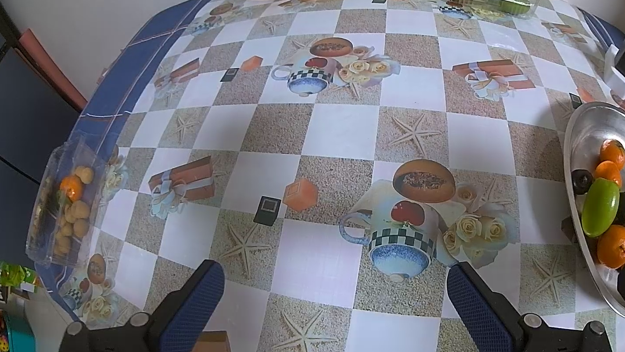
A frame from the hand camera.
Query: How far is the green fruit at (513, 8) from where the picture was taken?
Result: 0.280 m
